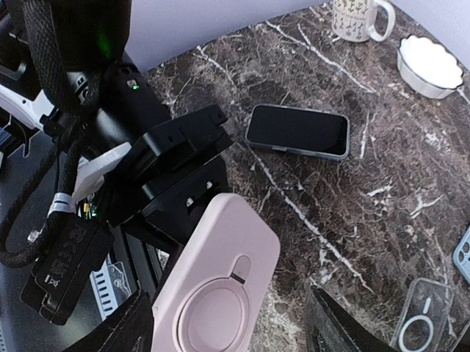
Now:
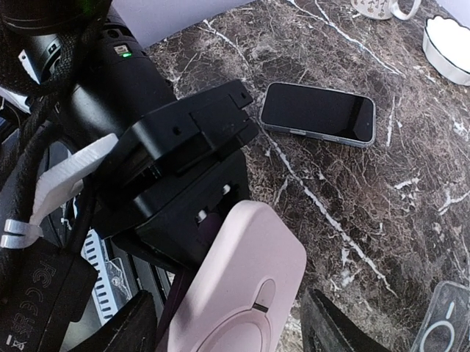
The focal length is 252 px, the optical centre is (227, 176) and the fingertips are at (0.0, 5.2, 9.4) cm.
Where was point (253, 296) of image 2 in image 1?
[230, 267]
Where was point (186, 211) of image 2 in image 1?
[179, 197]
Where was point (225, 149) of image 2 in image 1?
[207, 155]
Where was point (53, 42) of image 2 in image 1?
[80, 76]
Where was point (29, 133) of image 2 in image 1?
[64, 141]
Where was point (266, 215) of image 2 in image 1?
[239, 203]
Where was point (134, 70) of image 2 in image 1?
[141, 98]
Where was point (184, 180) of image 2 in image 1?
[177, 176]
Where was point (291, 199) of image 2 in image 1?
[273, 208]
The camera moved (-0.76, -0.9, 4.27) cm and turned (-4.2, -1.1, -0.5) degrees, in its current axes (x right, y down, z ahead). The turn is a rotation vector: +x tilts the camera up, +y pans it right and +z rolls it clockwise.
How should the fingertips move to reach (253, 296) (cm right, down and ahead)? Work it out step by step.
Match in image 1: (230, 267)
Lens distortion: too large to triangulate
Depth by eye: about 10.6 cm
Right of the camera: about 1.2 cm
Down from the camera: about 5.5 cm
Offset = (right, down, depth) - fingertips = (1.2, 5.5, 10.6) - (0.0, 5.2, 9.4) = (1.2, 0.3, 1.2) cm
Between the fingers? maybe
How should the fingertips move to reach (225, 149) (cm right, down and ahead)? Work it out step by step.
Match in image 1: (207, 155)
Lens distortion: too large to triangulate
Depth by eye: about 11.1 cm
Right of the camera = (x - centre x) * depth / focal length = (225 - 227) * 11.1 / 252 = -0.1 cm
Down from the camera = (y - centre y) * depth / focal length = (149 - 176) * 11.1 / 252 = -1.2 cm
Offset = (right, down, depth) - fingertips = (-0.1, -1.2, 11.1) - (0.0, 5.2, 9.4) = (-0.1, -6.4, 1.7) cm
Between the fingers? no
